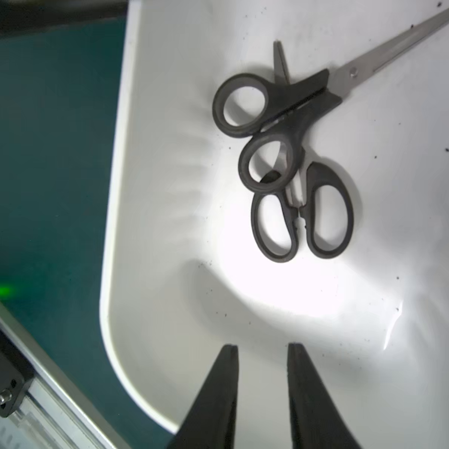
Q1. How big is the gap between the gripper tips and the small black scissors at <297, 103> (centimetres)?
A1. My estimate: 12.0 centimetres.

